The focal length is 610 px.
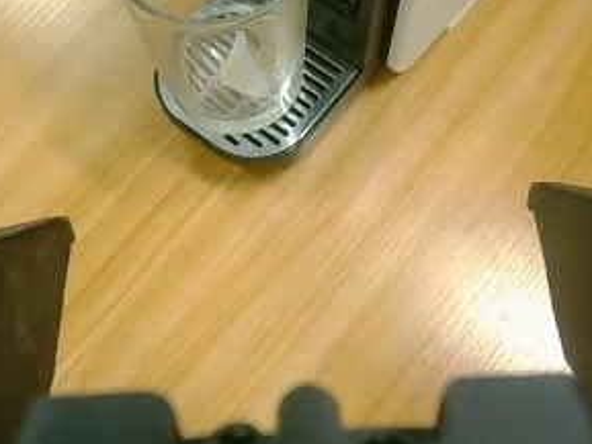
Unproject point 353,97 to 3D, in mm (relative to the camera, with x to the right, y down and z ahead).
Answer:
(29, -64, 316)

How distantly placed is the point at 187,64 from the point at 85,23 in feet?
0.44

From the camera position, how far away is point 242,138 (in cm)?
28.5

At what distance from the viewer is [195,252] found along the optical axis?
294 mm

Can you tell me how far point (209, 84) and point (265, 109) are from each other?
0.03 m

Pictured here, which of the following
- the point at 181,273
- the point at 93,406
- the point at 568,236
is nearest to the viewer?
the point at 93,406

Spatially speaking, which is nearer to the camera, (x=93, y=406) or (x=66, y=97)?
(x=93, y=406)

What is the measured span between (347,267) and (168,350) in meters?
0.09

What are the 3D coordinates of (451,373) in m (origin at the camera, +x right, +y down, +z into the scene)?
(0.071, 0.069, 0.274)

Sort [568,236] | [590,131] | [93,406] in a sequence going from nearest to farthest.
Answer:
[93,406] < [568,236] < [590,131]

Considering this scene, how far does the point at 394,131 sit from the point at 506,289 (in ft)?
0.32

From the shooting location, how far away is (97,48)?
0.33 metres

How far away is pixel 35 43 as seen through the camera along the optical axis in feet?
1.10

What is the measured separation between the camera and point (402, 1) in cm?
26.5

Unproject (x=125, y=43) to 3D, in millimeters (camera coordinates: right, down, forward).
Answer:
(-91, -95, 334)

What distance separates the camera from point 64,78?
1.073ft

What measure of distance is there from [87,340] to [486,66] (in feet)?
0.81

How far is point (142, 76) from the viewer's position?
1.074 ft

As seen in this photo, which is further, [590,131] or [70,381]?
[590,131]

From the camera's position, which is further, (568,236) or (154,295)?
(154,295)

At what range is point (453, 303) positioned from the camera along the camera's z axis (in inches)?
11.22

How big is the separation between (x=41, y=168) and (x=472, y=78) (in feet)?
0.74

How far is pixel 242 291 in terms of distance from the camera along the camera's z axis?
0.29m
